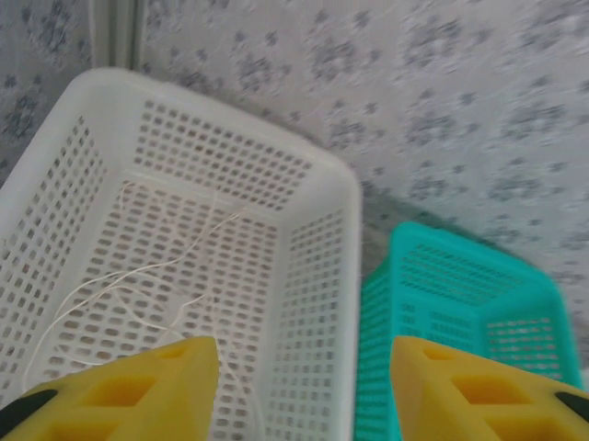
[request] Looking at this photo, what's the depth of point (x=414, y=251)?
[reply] The z-distance from the camera to point (x=414, y=251) is 39.9cm.
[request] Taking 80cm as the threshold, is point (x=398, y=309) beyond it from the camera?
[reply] No
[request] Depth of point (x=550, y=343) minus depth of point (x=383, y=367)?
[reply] Compared with point (x=383, y=367), point (x=550, y=343) is farther from the lens by 10.9cm.
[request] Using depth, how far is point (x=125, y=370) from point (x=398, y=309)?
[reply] From point (x=125, y=370) to point (x=398, y=309) it is 28.6cm.
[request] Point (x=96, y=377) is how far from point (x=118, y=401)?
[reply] The distance separating point (x=118, y=401) and point (x=96, y=377) is roughly 0.7cm.
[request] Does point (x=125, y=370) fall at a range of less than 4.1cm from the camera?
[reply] No
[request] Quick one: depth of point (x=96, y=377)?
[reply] Point (x=96, y=377) appears at a camera distance of 6.9cm.
